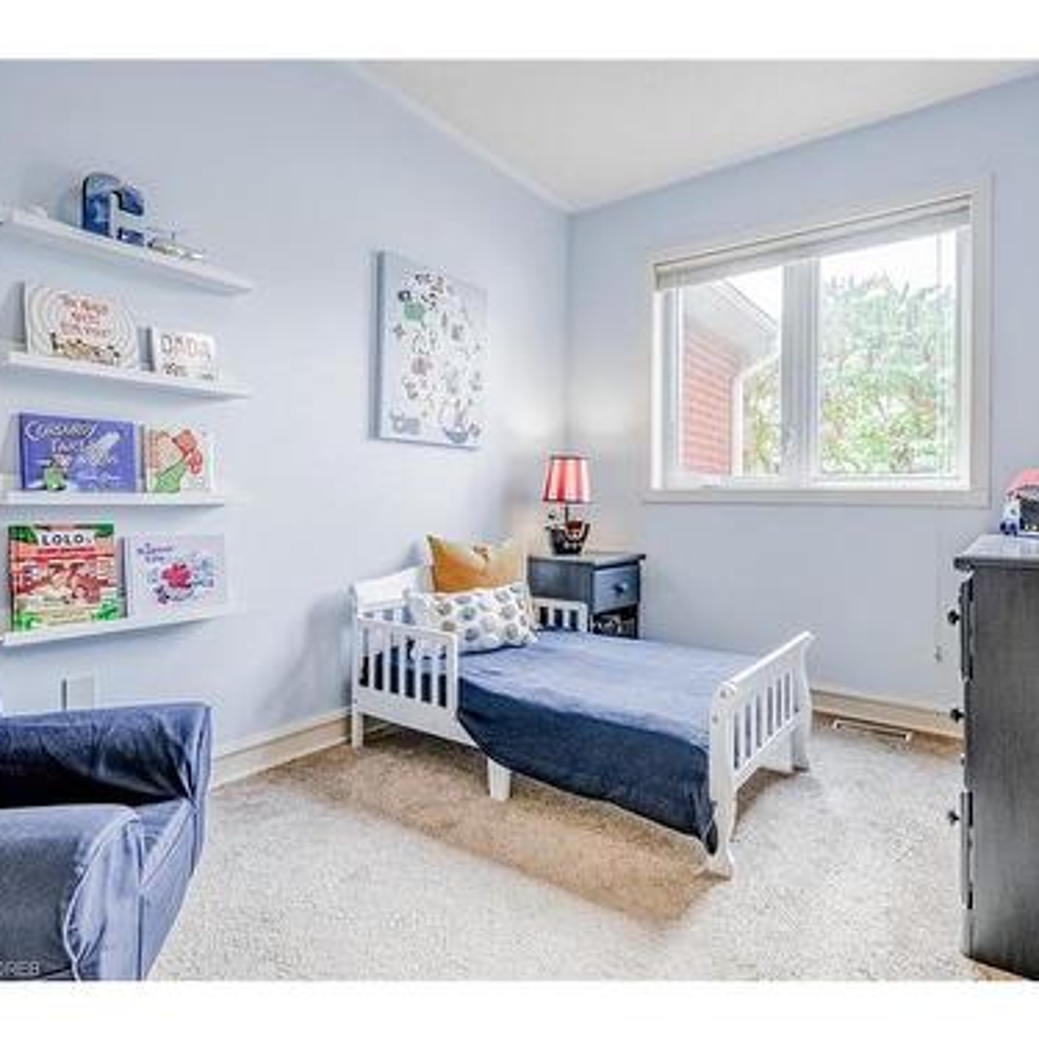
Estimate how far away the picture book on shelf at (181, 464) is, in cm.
206.4
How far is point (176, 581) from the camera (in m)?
2.072
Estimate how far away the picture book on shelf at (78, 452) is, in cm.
185.5
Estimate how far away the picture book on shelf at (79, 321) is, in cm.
184.4
